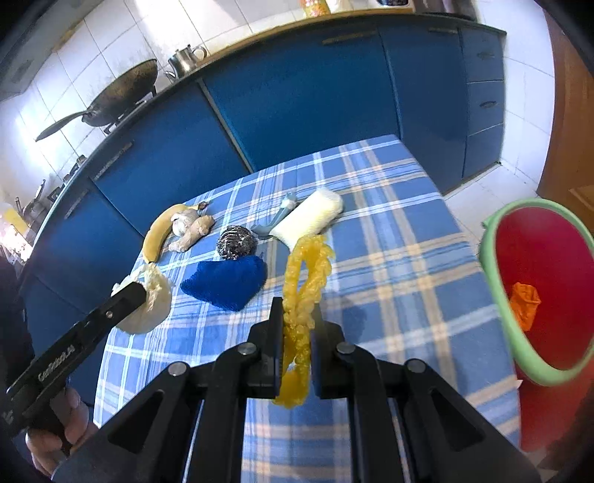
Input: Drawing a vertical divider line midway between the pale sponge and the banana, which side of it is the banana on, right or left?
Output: Left.
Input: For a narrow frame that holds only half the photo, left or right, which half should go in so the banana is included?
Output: Left.
